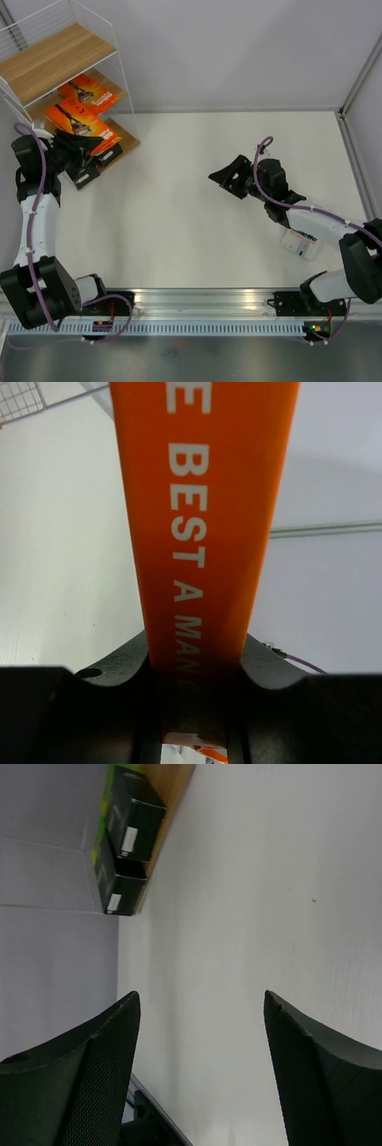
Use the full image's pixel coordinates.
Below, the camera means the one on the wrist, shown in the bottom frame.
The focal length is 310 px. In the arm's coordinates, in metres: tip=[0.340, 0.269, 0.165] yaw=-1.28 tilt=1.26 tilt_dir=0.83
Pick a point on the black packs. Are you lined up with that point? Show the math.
Black packs: at (128, 843)
Going straight down, the gripper lands at: (373, 992)
Error right in the picture ≈ -0.341 m
Error up in the picture ≈ 0.234 m
Picture right, in the arm's axes = (cos(yaw), sin(yaw)) = (cos(-1.28), sin(-1.28)) = (0.287, -0.958)
Picture up, in the arm's axes = (-sin(yaw), cos(yaw)) = (0.958, 0.287)
Move = error right × picture right + error up × picture up = -0.341 × (0.287, -0.958) + 0.234 × (0.958, 0.287) = (0.126, 0.394) m
Target = tip + move = (0.340, 0.269) + (0.126, 0.394) = (0.466, 0.663) m
Distance to move = √(0.126² + 0.394²) = 0.414 m
Lined up (within 0.02 m)? 0.414 ≥ 0.02, so no
